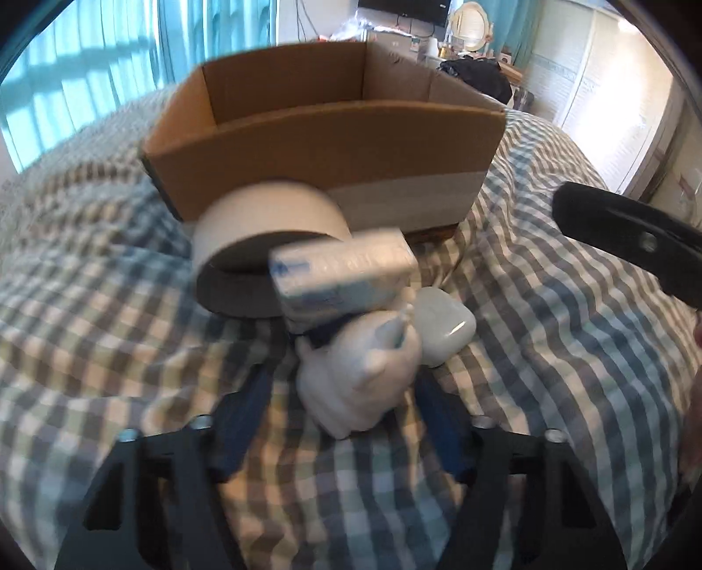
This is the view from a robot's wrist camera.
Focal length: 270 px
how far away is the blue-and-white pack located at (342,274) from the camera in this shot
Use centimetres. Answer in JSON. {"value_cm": 9.3}
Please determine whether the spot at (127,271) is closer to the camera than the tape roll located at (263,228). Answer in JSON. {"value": false}
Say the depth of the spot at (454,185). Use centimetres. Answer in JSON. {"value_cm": 14.0}
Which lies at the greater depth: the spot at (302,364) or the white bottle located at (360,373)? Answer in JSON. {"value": "spot at (302,364)"}
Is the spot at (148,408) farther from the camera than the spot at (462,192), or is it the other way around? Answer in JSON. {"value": "spot at (462,192)"}
